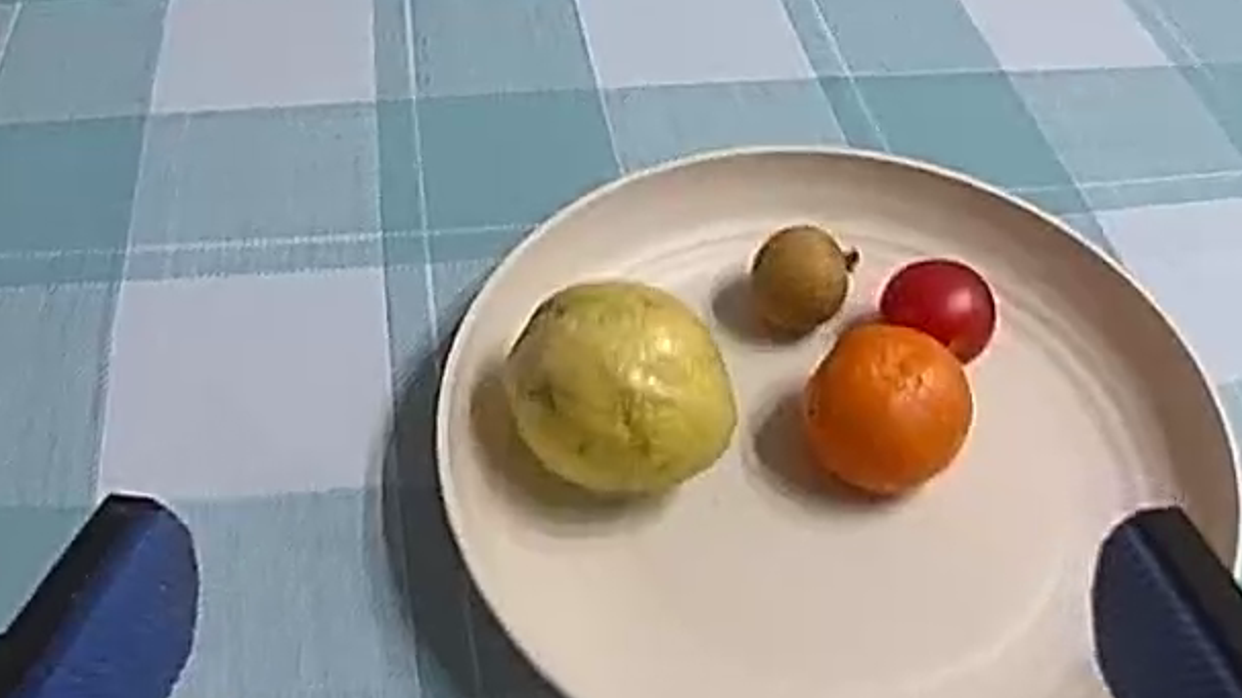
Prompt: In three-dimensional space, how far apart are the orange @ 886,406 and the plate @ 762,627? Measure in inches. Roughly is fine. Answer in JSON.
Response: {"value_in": 3}

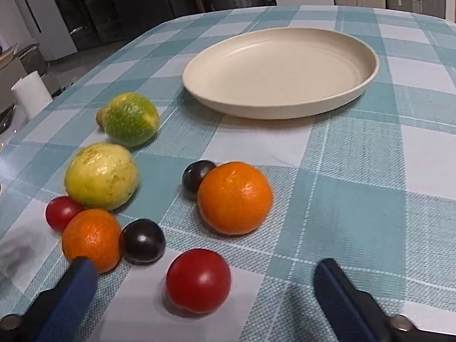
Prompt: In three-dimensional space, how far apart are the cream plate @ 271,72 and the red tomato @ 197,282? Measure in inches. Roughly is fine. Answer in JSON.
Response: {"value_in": 11}

